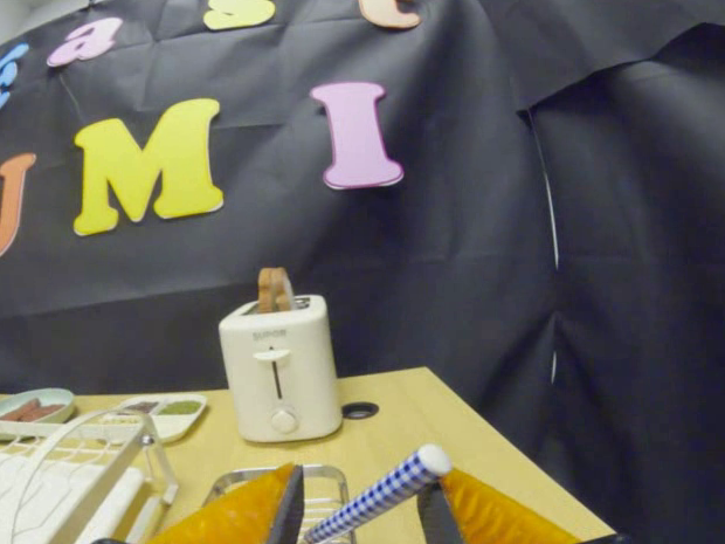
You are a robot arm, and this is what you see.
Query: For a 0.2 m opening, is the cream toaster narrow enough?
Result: yep
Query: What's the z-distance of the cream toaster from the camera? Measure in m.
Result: 0.374 m
